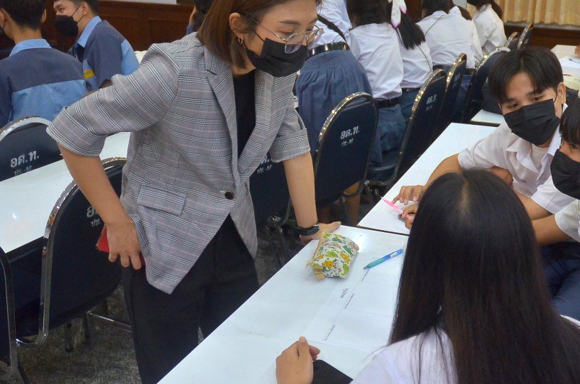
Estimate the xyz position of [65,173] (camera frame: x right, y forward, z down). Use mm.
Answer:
(-819, 2484, -69)

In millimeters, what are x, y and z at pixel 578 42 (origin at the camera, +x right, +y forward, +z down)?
(2700, 5869, -1399)

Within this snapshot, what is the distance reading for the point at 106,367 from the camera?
251 cm

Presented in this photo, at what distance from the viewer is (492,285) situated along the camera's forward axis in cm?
82

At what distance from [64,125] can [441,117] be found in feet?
8.59

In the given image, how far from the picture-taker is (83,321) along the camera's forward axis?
2.61 metres

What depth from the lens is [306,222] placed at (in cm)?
172

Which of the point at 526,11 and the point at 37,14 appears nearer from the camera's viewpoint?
the point at 37,14

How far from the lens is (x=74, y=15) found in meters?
3.70

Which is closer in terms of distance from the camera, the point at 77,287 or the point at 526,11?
the point at 77,287

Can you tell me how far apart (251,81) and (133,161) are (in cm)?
32

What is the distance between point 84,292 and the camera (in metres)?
2.15

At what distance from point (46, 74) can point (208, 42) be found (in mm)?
1849

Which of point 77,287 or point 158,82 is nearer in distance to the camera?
point 158,82

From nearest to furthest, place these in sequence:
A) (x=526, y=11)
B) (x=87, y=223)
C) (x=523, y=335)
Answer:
1. (x=523, y=335)
2. (x=87, y=223)
3. (x=526, y=11)

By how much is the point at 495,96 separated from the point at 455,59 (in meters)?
2.42

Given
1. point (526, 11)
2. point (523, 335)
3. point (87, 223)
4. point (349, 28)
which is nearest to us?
point (523, 335)

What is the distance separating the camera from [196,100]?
1.37m

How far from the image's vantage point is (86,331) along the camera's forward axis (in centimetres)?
265

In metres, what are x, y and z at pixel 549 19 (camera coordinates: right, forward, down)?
(2.44, 5.91, -1.63)

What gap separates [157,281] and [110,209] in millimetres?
206

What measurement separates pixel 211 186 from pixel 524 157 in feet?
3.63

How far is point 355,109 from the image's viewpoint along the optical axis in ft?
8.75
